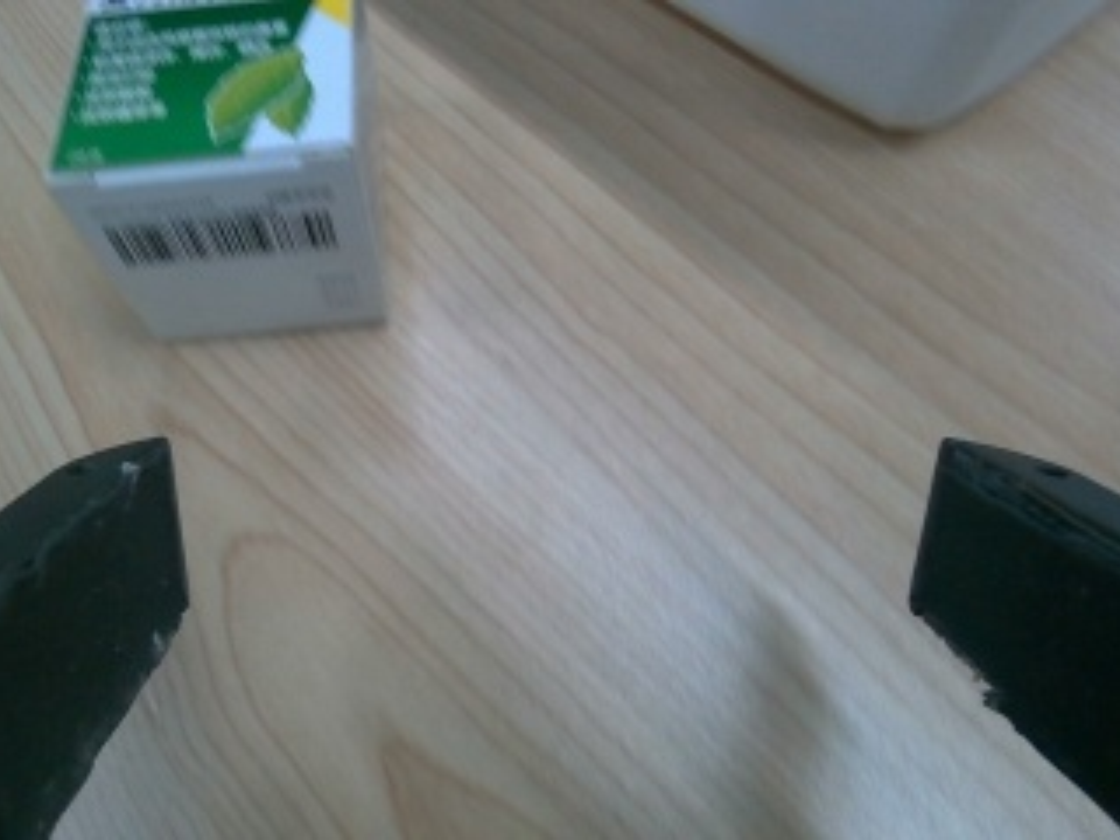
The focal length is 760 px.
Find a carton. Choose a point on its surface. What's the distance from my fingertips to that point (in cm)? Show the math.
Where the fingertips would meet: at (537, 478), depth ≈ 11.2 cm
Carton: at (218, 159), depth ≈ 11.3 cm
Forward = object depth - fingertip depth = 11.3 - 11.2 = 0.1 cm
Right of the fingertips ≈ -4.7 cm
Down from the fingertips ≈ -4.7 cm
Straight-line distance = √(forward² + right² + down²) = √(0.1² + (-4.7)² + (-4.7)²) = 6.6 cm
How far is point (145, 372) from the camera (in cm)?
14.8
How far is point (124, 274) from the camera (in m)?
0.129
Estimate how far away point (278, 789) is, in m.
0.113
